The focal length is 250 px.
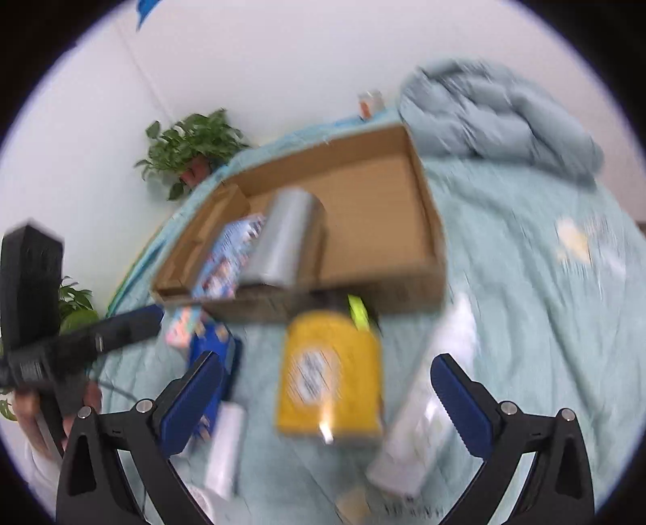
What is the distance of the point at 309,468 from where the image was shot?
0.188m

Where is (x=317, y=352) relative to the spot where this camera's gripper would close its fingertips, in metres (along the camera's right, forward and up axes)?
(-0.007, 0.050, -0.018)

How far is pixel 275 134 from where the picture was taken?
96.1 cm

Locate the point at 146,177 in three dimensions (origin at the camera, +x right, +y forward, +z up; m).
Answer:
(-0.792, 0.837, 0.448)

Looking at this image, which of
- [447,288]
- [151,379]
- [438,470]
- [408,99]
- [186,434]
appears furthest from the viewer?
[408,99]

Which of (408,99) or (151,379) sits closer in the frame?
(151,379)

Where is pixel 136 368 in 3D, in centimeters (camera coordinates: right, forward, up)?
(-38.6, 38.0, -18.4)

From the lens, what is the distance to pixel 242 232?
42.8cm

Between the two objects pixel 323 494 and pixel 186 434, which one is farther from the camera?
pixel 323 494

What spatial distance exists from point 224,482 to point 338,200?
1.504 feet

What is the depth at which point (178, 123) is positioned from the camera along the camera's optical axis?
0.790m

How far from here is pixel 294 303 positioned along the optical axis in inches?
10.09

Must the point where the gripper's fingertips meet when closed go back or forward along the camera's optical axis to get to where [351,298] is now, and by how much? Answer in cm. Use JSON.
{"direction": "forward", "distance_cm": 9.8}

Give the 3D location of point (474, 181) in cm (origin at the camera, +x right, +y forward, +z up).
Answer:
(24.4, 33.8, 15.8)

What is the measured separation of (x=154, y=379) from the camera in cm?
34.0

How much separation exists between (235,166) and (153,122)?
570mm

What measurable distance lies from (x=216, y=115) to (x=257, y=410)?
1.099 m

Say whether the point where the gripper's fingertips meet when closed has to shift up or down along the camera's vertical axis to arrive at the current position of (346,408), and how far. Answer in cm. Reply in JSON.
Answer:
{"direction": "down", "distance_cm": 5.4}

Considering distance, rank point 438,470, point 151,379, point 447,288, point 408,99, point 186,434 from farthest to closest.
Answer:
point 408,99 > point 151,379 > point 447,288 > point 438,470 > point 186,434

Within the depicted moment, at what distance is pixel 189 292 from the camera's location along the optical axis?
1.232 feet

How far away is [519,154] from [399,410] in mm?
460

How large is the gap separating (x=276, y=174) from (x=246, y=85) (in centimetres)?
63.9

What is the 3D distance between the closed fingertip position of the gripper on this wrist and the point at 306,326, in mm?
68

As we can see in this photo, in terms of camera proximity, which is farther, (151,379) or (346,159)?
(346,159)

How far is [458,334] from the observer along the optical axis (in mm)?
207

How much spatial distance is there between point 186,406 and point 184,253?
1.573 feet

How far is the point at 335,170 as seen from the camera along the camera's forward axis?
51.5cm
